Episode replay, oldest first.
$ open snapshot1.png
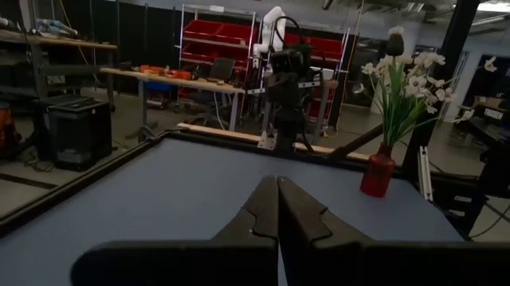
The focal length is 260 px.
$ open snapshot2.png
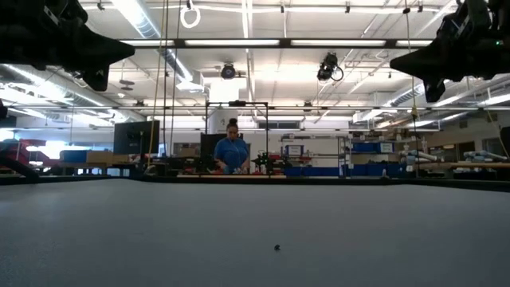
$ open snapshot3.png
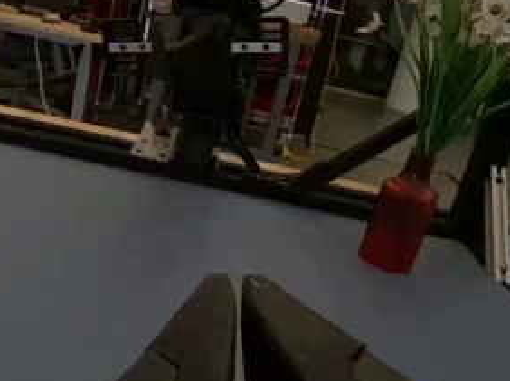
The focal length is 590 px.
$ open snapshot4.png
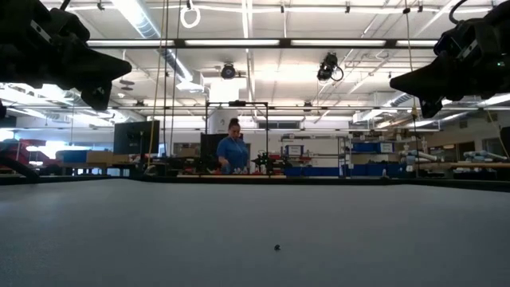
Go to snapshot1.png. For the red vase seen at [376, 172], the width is 5.4 centimeters.
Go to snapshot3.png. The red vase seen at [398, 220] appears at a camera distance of 60.6 centimeters.
